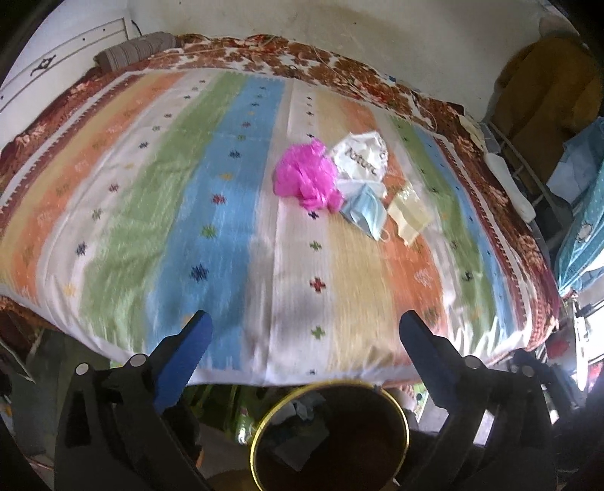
[request] Estimate how far from the lens the striped bedspread at pixel [227, 212] is. Measure in cm. Number only.
[reply] 31.2
[request] Estimate how far the pink crumpled bag at pixel [304, 179] lies from the pale yellow wrapper at pixel [408, 215] in the physical scene. Measure in cm. Number only.
[reply] 18.0
[request] Guess how far the pale yellow wrapper at pixel [408, 215] is from the lens. Measure in cm. Number only.
[reply] 35.5
[request] Judge whether the pink crumpled bag at pixel [304, 179] lies more than 13 centimetres away from the camera.
[reply] yes
